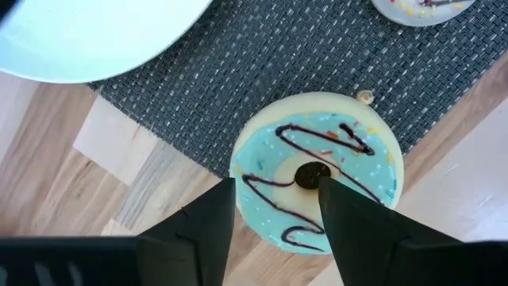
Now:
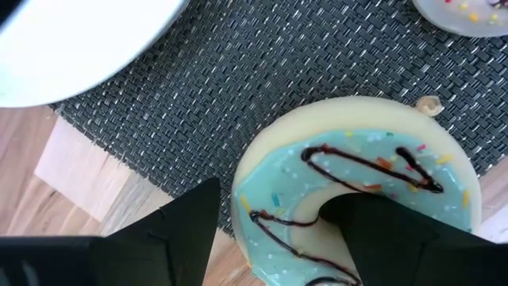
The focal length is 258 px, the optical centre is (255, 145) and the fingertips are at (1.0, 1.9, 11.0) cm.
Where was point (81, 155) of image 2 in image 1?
[116, 127]
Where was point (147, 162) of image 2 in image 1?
[172, 131]
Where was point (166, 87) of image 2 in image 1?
[189, 69]
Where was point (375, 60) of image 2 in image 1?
[348, 45]
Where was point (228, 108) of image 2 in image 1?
[238, 84]
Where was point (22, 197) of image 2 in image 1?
[61, 168]
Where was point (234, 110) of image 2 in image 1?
[243, 86]
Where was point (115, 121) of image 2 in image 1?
[146, 98]
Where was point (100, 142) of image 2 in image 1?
[133, 116]
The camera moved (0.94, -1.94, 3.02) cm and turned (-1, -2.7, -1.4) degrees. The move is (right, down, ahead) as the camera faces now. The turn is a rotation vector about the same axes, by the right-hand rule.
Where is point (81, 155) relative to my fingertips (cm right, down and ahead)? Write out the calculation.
Same point in image 1: (116, 127)
Lens distortion: small
Corrected for the turn = (116, 127) rotated by (1, 2.7, 1.4) degrees = (132, 120)
Shift in x = 132 − 81 = 51 px
Pixels from centre = 132 − 255 = -123 px
Depth = (focal length × move right − pixels from centre × move ahead) / shift = (258 × 0.94 − (-123) × 3.02) / 51 = (242.52 − (-371.46)) / 51 = 613.98 / 51 = 12.0 cm
Right of the camera = (x − centre x) × depth / focal length = (81 − 255) × 12.0 / 258 = -8.1 cm
Down from the camera = (y − centre y) × depth / focal length = (155 − 145) × 12.0 / 258 = 0.5 cm
Offset = (right, down, depth) − fingertips = (-8.1, 0.5, 12.0) − (1.0, 1.9, 11.0) = (-9.1, -1.4, 1.0) cm
Between the fingers? no
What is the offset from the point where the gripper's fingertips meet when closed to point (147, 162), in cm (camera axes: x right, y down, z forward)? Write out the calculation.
Same point in image 1: (172, 131)
Lens distortion: small
Corrected for the turn = (172, 131) rotated by (1, 2.7, 1.4) degrees = (186, 125)
Shift in x = 186 − 147 = 39 px
Pixels from centre = 186 − 255 = -69 px
Depth = (focal length × move right − pixels from centre × move ahead) / shift = (258 × 0.94 − (-69) × 3.02) / 39 = (242.52 − (-208.38)) / 39 = 450.9 / 39 = 11.6 cm
Right of the camera = (x − centre x) × depth / focal length = (147 − 255) × 11.6 / 258 = -4.9 cm
Down from the camera = (y − centre y) × depth / focal length = (162 − 145) × 11.6 / 258 = 0.8 cm
Offset = (right, down, depth) − fingertips = (-4.9, 0.8, 11.6) − (1.0, 1.9, 11.0) = (-5.9, -1.1, 0.6) cm
Between the fingers? no
